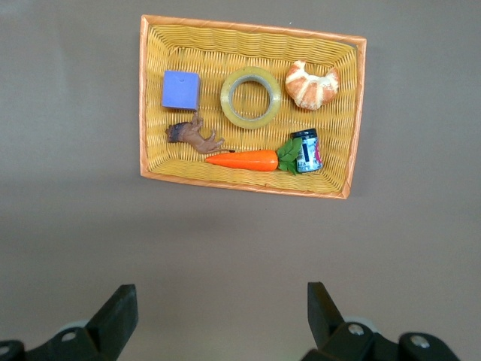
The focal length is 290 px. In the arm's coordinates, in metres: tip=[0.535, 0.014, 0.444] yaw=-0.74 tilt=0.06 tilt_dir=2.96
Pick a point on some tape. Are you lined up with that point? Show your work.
Tape: pixel (252, 119)
Where the gripper would land: (245, 182)
Offset right in the image ≈ 0.014 m
Offset up in the image ≈ 0.118 m
Image right, in the arm's axes = (cos(yaw), sin(yaw)) = (cos(-0.74), sin(-0.74)) = (0.738, -0.674)
Image up, in the arm's axes = (-sin(yaw), cos(yaw)) = (0.674, 0.738)
Move = offset right × image right + offset up × image up = 0.014 × (0.738, -0.674) + 0.118 × (0.674, 0.738) = (0.090, 0.078) m
New position = tip + move = (0.535, 0.014) + (0.090, 0.078) = (0.625, 0.092) m
Distance to move = √(0.090² + 0.078²) = 0.119 m
Lined up (within 0.02 m)? 0.119 ≥ 0.02, so no
